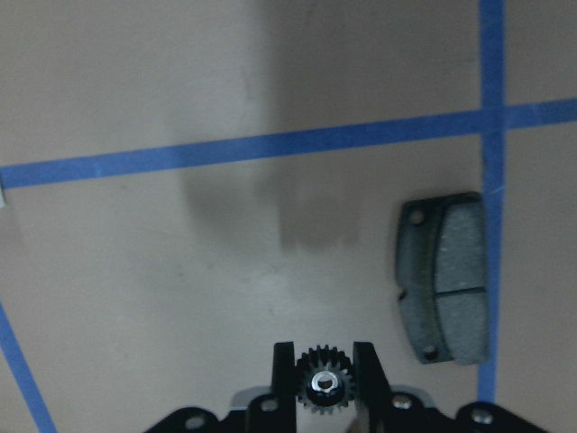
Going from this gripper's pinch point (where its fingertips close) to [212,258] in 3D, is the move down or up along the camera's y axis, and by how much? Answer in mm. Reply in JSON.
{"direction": "up", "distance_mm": 39}

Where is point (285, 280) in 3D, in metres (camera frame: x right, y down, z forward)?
(-0.003, 0.029, 0.193)

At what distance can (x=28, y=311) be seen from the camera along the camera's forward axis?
0.196 metres

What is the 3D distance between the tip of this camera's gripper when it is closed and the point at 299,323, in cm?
4.3

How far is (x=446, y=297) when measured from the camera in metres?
0.191

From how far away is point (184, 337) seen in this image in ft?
0.664

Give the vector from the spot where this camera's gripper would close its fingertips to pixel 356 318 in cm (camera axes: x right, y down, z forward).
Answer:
(1.9, -0.9, 4.1)

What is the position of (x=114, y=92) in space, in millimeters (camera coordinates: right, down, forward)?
(-69, -49, 163)

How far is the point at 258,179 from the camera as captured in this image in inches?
6.95

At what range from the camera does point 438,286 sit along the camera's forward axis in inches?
7.50

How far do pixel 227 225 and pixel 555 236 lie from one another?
0.147 meters

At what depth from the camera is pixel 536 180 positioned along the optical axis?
0.179 meters

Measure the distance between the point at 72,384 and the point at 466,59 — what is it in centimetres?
23.6

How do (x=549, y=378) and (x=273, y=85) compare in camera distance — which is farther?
(x=549, y=378)

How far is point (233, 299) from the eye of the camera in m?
0.196

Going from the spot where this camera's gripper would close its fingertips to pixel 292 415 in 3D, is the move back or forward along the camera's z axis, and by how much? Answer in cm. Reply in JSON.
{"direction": "back", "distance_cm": 5.1}

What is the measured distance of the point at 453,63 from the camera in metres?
0.163

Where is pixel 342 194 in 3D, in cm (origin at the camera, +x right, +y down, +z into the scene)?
(2.2, -1.0, 18.0)

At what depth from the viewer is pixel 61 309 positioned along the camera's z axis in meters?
0.195

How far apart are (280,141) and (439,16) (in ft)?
0.249

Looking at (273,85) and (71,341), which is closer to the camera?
(273,85)

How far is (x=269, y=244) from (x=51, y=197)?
0.094 metres

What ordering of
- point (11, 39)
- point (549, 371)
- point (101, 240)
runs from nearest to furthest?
point (11, 39) < point (101, 240) < point (549, 371)

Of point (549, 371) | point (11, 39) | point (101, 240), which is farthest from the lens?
point (549, 371)

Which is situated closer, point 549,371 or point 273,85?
point 273,85

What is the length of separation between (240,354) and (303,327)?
0.034 m

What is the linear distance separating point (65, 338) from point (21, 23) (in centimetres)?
13.8
